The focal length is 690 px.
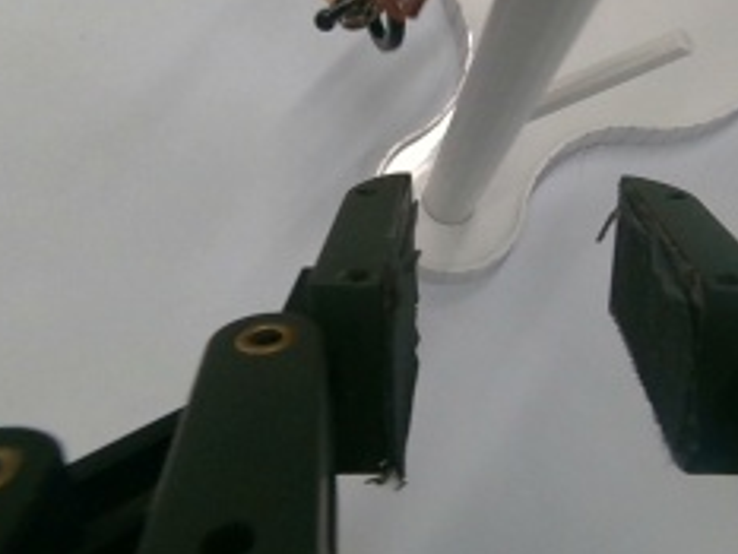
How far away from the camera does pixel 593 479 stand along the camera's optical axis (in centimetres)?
24.8

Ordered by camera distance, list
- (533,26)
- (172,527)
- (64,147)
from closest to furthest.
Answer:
(172,527) < (533,26) < (64,147)

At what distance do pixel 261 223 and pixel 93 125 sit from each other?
71mm

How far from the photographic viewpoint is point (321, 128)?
0.273m

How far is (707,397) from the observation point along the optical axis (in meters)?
0.076

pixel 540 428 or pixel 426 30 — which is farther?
pixel 426 30

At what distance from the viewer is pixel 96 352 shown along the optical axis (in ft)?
0.819

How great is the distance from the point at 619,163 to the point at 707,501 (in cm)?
13.9

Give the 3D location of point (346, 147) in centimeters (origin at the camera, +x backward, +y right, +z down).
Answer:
(-27.2, -0.8, -5.1)

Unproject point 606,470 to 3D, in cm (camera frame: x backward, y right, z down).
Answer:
(-24.9, 8.8, 7.2)

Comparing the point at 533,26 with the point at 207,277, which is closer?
the point at 533,26

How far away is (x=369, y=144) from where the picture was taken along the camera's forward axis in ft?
0.894

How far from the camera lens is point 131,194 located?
26.3cm

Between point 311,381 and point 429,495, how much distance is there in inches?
7.35

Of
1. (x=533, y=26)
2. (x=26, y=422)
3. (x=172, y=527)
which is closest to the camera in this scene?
(x=172, y=527)

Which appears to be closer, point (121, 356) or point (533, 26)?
point (533, 26)

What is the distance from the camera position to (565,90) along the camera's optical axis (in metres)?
0.185

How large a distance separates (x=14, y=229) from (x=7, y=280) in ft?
0.059

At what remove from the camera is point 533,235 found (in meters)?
0.268

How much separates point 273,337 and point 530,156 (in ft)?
0.674

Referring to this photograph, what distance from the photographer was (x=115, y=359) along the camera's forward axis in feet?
0.819

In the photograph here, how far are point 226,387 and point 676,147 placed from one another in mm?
265

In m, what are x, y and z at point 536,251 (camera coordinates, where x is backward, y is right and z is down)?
(-0.267, 0.067, -0.010)
